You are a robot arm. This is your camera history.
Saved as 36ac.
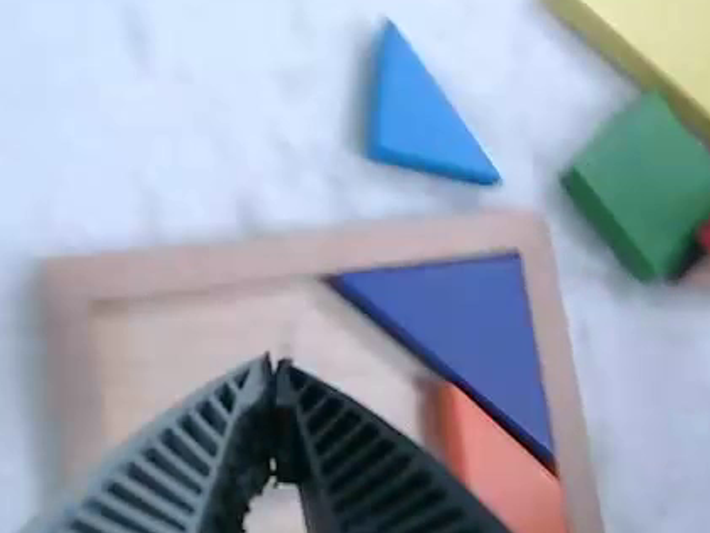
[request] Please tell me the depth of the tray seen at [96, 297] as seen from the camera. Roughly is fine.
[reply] 0.16 meters or so.
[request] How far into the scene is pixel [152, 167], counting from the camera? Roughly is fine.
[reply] About 0.17 meters.
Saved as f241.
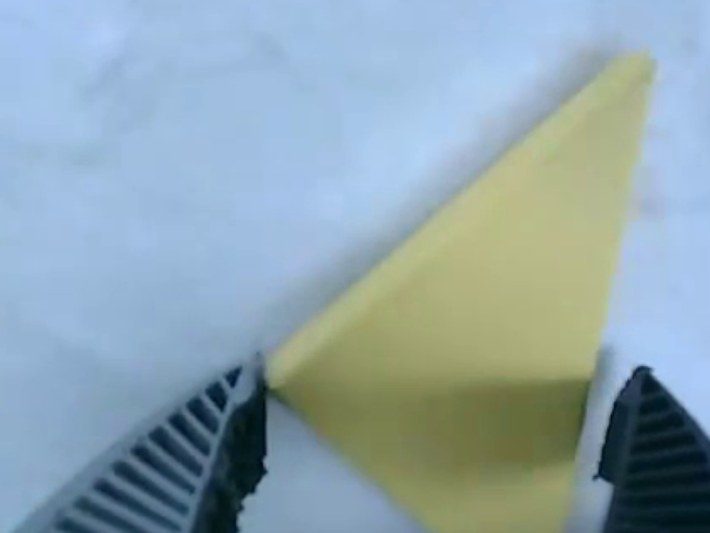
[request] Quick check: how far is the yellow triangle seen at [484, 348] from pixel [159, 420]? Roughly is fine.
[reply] 0.05 meters
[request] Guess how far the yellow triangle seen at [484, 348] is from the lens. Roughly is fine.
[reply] It's about 0.11 meters away.
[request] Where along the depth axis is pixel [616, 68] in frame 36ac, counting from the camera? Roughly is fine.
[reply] Roughly 0.21 meters.
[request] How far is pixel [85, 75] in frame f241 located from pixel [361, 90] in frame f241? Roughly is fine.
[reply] About 0.04 meters apart.
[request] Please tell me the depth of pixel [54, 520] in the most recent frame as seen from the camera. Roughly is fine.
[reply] I'd say 0.09 meters.
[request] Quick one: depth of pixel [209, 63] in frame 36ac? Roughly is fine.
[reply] Estimated at 0.18 meters.
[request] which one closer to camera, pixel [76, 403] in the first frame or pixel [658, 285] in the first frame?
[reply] Pixel [76, 403] in the first frame.
